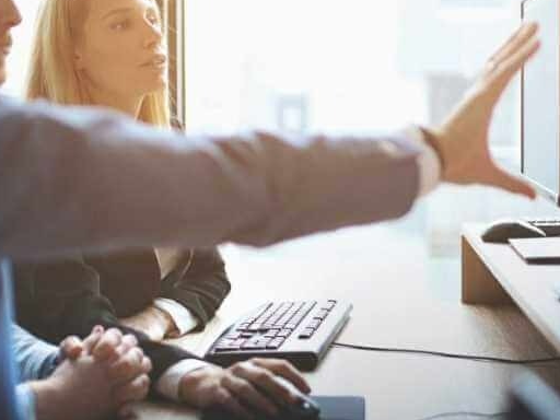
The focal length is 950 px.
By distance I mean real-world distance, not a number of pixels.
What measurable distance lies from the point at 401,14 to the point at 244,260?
0.96 metres

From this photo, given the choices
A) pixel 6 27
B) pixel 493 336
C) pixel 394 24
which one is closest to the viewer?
pixel 6 27

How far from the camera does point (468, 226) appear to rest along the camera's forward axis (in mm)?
1972

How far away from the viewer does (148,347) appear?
1255mm

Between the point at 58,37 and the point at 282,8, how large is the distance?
1298 millimetres

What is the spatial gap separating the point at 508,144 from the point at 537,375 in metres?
1.78

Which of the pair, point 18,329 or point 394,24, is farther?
point 394,24

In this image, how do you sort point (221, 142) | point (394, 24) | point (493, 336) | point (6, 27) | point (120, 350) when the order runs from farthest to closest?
point (394, 24)
point (493, 336)
point (120, 350)
point (6, 27)
point (221, 142)

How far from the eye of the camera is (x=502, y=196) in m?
2.95

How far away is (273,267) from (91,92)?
65 centimetres

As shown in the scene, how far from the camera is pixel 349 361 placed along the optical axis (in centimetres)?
137

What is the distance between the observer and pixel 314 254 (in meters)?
3.31

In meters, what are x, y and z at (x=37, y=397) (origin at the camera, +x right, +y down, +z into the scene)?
(-0.27, 0.21, 1.08)

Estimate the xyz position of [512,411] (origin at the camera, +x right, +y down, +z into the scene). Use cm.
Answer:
(22, 19, 90)

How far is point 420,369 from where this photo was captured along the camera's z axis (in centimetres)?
132

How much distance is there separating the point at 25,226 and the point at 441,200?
2449mm

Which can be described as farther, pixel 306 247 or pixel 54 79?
pixel 306 247

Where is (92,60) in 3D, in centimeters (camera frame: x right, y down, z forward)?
(-35, -28, 177)

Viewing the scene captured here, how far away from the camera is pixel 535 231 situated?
175 centimetres

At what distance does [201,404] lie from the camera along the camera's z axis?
44.3 inches

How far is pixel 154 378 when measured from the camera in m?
1.19

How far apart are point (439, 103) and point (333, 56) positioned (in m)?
0.39
